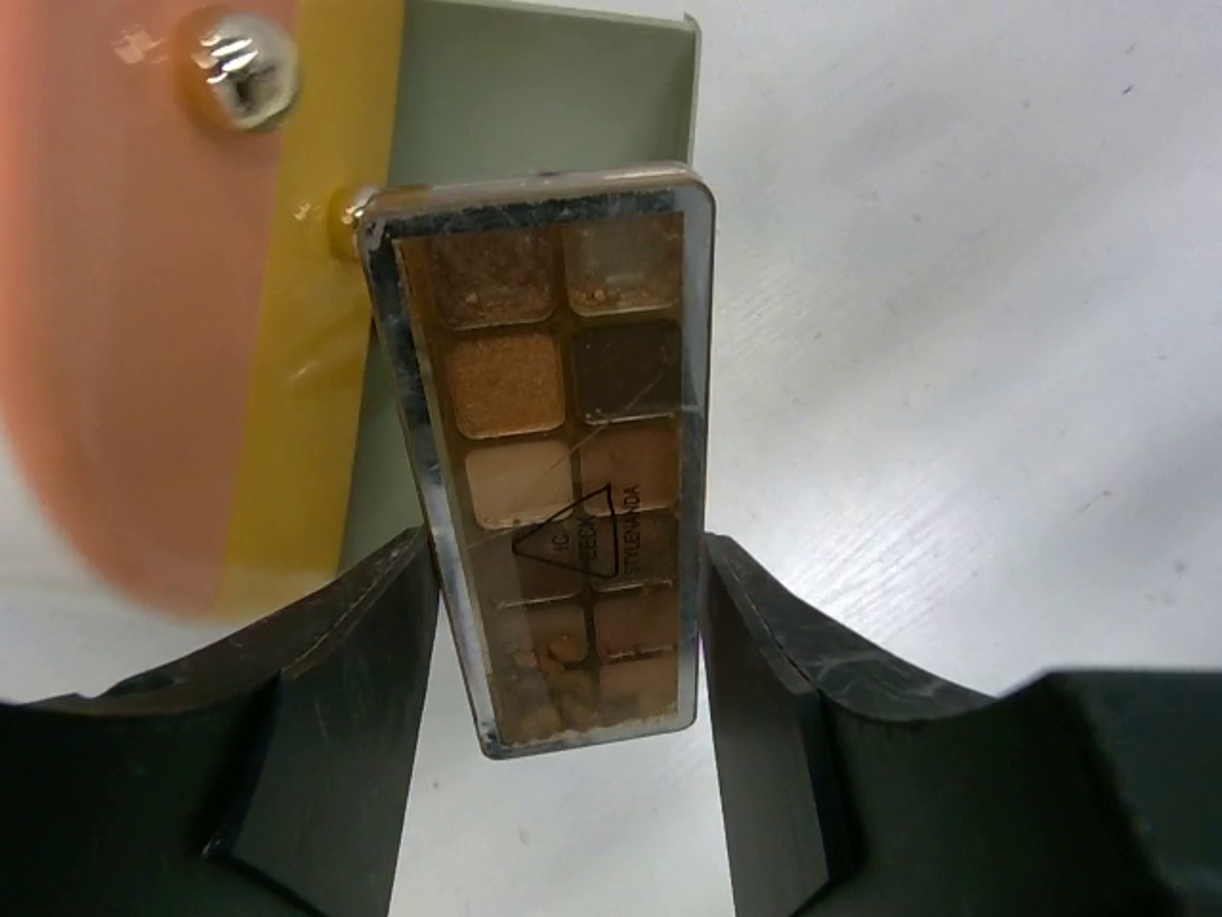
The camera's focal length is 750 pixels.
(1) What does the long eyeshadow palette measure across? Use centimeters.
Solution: 5.0
